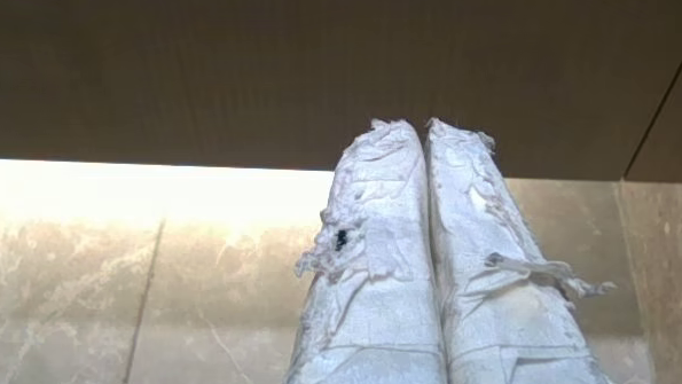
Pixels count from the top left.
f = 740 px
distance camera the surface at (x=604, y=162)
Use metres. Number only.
0.674

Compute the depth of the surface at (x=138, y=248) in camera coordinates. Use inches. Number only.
35.1

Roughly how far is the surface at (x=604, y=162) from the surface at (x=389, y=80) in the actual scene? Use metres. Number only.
0.226

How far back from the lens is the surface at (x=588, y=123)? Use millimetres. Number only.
635

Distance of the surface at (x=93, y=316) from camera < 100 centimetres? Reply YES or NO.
YES.

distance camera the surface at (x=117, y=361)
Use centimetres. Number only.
80.8

